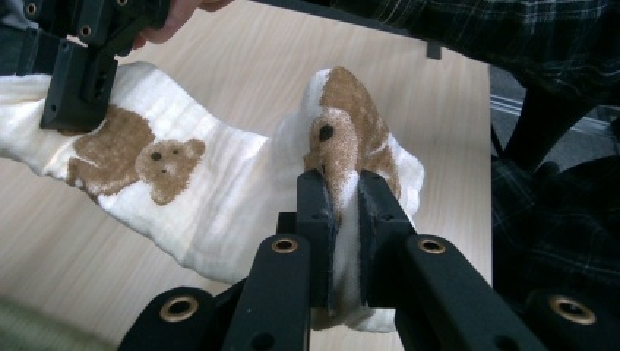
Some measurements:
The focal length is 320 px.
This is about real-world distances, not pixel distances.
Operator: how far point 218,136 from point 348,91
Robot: 8.0 cm or so.
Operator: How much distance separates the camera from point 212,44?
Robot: Roughly 46.0 cm from the viewpoint.
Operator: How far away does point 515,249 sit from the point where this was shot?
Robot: 39.6 cm, roughly.
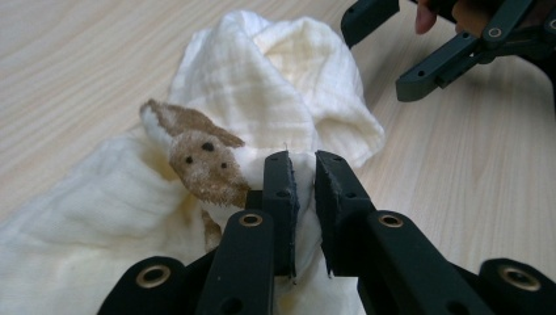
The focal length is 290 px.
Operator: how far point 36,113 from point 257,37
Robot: 12.5 cm or so.
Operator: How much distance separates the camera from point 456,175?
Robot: Roughly 19.4 cm from the viewpoint.
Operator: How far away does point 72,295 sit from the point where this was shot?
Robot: 9.3 cm, roughly.
